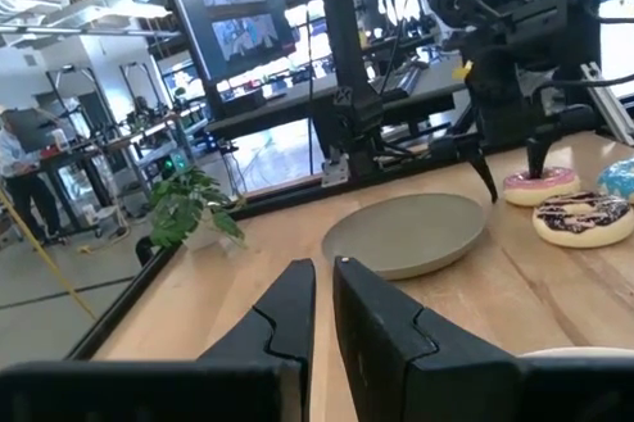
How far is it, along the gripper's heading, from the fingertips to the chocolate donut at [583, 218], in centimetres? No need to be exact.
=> 27cm.
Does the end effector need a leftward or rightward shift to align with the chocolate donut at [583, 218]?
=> Right.
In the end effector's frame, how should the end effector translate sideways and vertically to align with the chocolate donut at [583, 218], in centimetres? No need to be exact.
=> 28cm right, then 10cm down.
